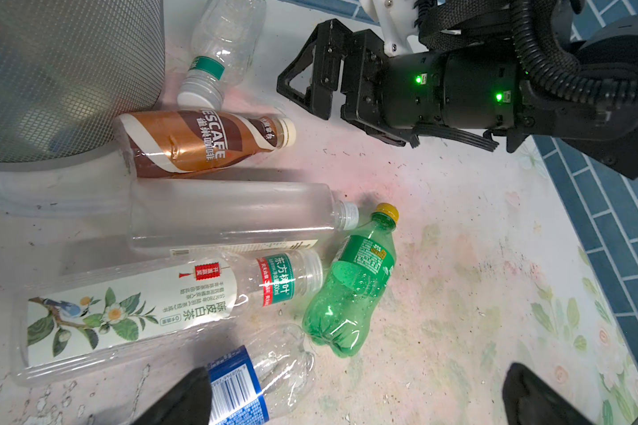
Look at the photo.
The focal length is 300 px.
Prompt: Work out how far the gripper fingertips are from the white cap at (x=345, y=209). Reply in plain English.
Response: The fingertips are 23.7 centimeters from the white cap at (x=345, y=209).

Prompt: In this wrist-cam shot, is the green bottle at (x=336, y=320) right of the fingers? Return a boolean.
Response: false

